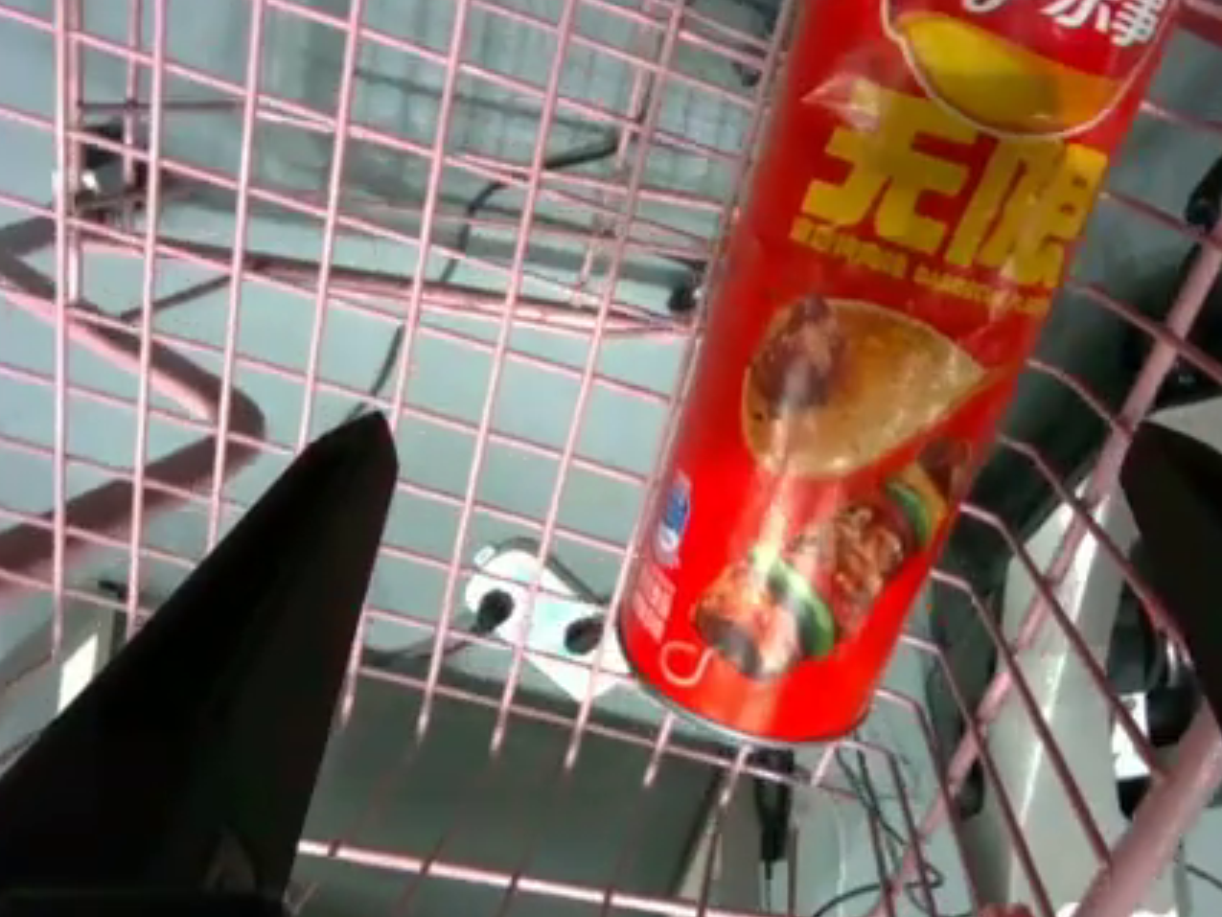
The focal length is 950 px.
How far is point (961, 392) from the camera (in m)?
0.185
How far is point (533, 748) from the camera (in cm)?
109.7
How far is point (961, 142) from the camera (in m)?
0.165
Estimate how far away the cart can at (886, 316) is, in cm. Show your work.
Physical size ≈ 6.2 cm
Opposite edges: (727, 254), (1019, 369)
Size in pixels = √((1019 − 727)² + (369 − 254)²) = 314 px
Distance from the camera = focal length × physical size / size in pixels = 950 × 6.2 / 314 = 18.8 cm
